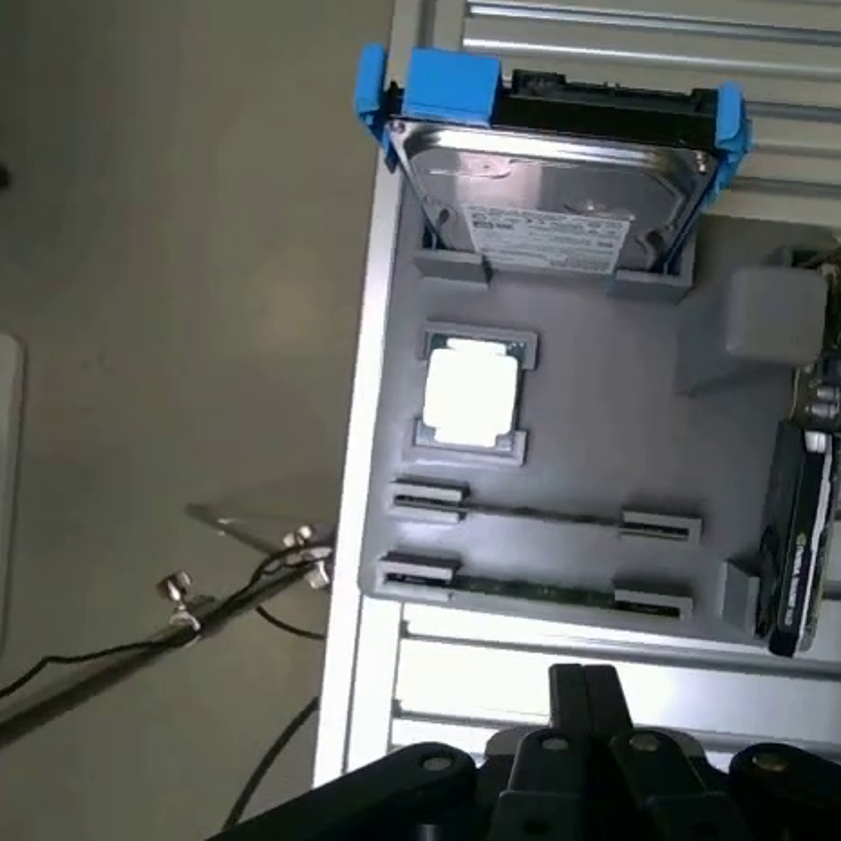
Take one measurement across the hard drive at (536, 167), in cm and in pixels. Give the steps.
True size ≈ 10.8 cm
Edges: (385, 149), (720, 190)
Size in the image = √((720 − 385)² + (190 − 149)²) = 337 px
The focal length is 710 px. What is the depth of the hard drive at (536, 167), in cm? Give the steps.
Distance = focal length × true size / size in the image = 710 × 10.8 / 337 = 22.8 cm
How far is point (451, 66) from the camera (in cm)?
20.2
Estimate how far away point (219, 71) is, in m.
1.276
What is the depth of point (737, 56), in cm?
36.5
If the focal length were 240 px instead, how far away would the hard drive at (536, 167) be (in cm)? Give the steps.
Distance = focal length × true size / size in the image = 240 × 10.8 / 337 = 7.7 cm
